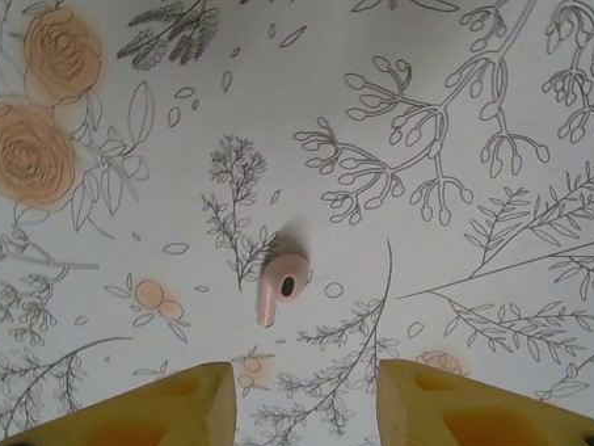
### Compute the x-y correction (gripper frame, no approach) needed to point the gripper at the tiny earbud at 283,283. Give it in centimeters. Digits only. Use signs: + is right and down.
-0.6, 2.2

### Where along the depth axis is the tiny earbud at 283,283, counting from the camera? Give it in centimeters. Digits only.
15.9

